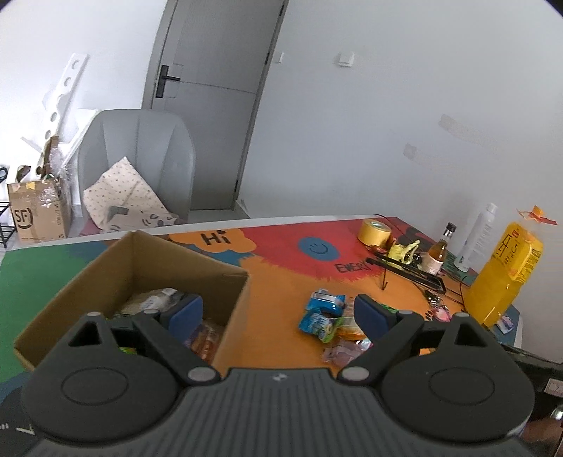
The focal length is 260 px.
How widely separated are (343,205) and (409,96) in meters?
0.622

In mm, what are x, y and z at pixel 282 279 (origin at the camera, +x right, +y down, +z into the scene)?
(6, 77, 449)

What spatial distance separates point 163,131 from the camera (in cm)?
91.1

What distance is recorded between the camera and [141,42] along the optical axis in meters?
1.177

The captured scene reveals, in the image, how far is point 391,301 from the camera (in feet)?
1.534

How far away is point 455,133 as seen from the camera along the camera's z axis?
75.5 cm

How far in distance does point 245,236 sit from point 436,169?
77.6 centimetres

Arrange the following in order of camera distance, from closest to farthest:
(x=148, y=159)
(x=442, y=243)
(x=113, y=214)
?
(x=442, y=243) < (x=113, y=214) < (x=148, y=159)

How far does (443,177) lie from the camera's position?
2.698 ft

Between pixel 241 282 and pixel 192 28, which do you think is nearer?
pixel 241 282

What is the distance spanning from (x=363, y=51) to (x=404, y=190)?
749 mm

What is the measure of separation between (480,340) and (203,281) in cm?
27.4

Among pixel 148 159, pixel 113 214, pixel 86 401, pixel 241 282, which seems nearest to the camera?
pixel 86 401

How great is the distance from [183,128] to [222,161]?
111.1cm

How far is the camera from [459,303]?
20.32 inches

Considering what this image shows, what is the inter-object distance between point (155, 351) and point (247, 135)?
2116mm

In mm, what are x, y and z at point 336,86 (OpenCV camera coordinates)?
(306, -798, 1217)

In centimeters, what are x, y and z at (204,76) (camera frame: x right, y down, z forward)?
(-52.7, -112.8, 155.3)

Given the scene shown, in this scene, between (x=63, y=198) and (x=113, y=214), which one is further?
(x=63, y=198)

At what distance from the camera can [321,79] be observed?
1.305 metres

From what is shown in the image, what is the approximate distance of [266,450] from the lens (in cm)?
3.6

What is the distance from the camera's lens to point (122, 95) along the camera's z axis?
4.334 feet

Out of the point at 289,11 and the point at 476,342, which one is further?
the point at 289,11
